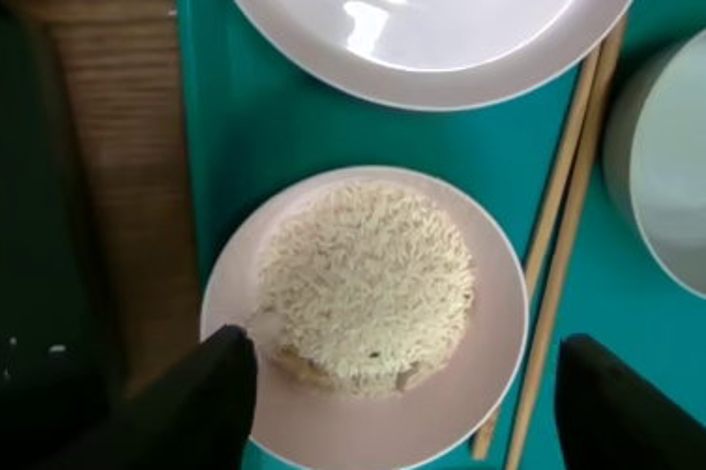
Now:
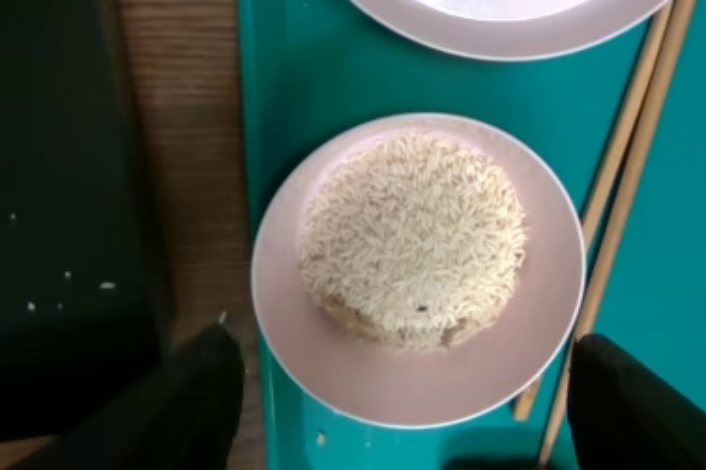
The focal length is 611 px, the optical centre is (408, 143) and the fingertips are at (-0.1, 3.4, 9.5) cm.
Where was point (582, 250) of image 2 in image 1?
[524, 288]
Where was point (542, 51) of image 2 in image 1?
[478, 99]
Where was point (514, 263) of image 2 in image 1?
[463, 304]
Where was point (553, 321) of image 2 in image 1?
[502, 359]
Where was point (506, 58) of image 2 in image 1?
[444, 108]
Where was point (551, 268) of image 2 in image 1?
[497, 307]
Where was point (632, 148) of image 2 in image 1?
[570, 187]
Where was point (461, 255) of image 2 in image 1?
[410, 300]
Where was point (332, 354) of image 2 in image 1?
[287, 406]
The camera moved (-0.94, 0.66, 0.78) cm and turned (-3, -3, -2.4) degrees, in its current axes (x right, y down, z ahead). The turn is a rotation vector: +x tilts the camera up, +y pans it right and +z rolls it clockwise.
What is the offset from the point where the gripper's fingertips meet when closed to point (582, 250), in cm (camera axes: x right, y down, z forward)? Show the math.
Same point in image 1: (524, 288)
Lens distortion: small
With the camera's turn undone = (524, 288) rotated by (3, 3, 2.4) degrees = (550, 261)
Parallax in x = 550 - 582 = -32 px
Pixels from centre = 550 - 408 = 142 px
Depth = (focal length · move right - pixels from centre · move ahead) / parallax = (611 · (-0.94) - 142 · 0.78) / (-32) = (-574.34 - 110.76) / (-32) = -685.1 / (-32) = 21.4 cm
Right of the camera = (x - centre x) · depth / focal length = (582 - 408) · 21.4 / 611 = 6.1 cm
Down from the camera = (y - centre y) · depth / focal length = (250 - 143) · 21.4 / 611 = 3.7 cm
Offset = (right, down, depth) - fingertips = (6.1, 3.7, 21.4) - (-0.1, 3.4, 9.5) = (6.2, 0.3, 11.9) cm
Between the fingers? no
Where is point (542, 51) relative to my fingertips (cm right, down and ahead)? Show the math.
Same point in image 1: (478, 99)
Lens distortion: small
With the camera's turn undone = (478, 99) rotated by (3, 3, 2.4) degrees = (514, 70)
Parallax in x = 514 - 542 = -28 px
Pixels from centre = 514 - 408 = 106 px
Depth = (focal length · move right - pixels from centre · move ahead) / parallax = (611 · (-0.94) - 106 · 0.78) / (-28) = (-574.34 - 82.68) / (-28) = -657.02 / (-28) = 23.5 cm
Right of the camera = (x - centre x) · depth / focal length = (542 - 408) · 23.5 / 611 = 5.2 cm
Down from the camera = (y - centre y) · depth / focal length = (51 - 143) · 23.5 / 611 = -3.5 cm
Offset = (right, down, depth) - fingertips = (5.2, -3.5, 23.5) - (-0.1, 3.4, 9.5) = (5.3, -6.9, 14.0) cm
Between the fingers? no
